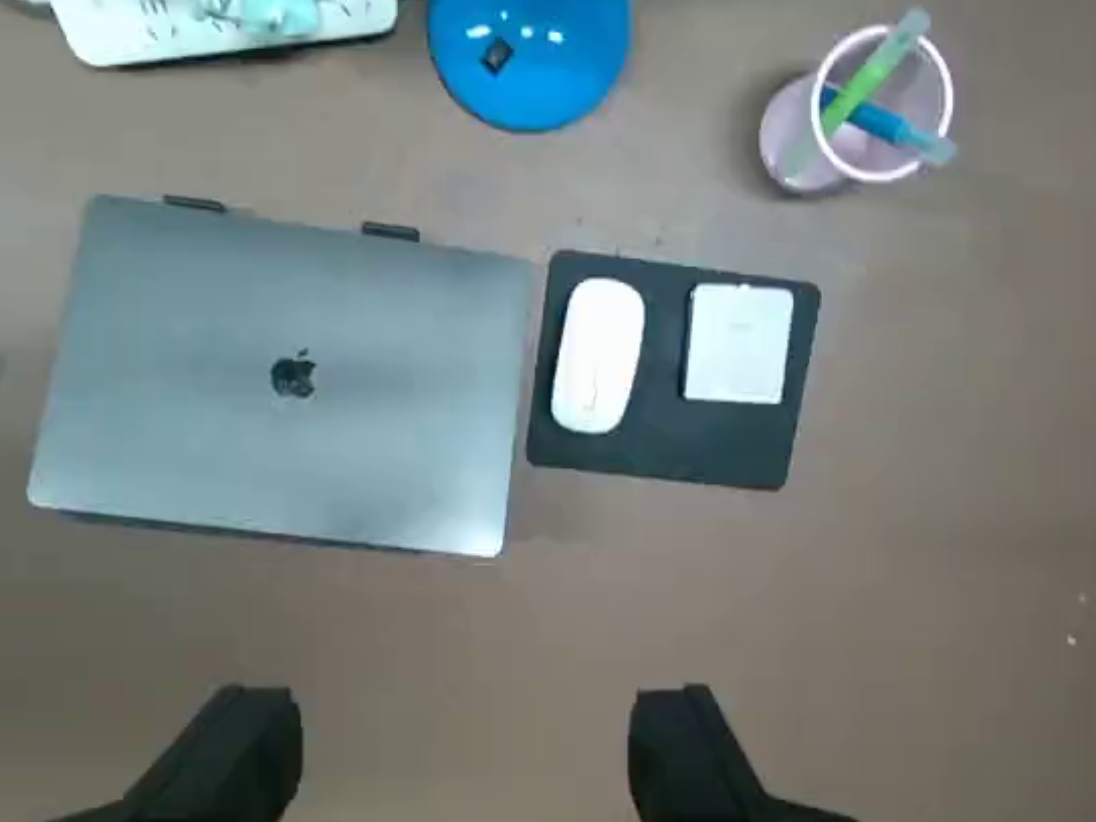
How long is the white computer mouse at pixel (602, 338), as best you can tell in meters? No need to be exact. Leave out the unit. 0.11
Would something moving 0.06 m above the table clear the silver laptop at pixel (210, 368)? no
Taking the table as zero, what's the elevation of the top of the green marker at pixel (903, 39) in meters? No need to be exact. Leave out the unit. 0.11
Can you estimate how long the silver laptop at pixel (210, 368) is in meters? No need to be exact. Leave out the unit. 0.30
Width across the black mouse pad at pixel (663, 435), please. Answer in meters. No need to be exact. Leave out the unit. 0.21
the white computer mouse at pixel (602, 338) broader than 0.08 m no
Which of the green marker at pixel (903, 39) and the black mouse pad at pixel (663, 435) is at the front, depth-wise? green marker
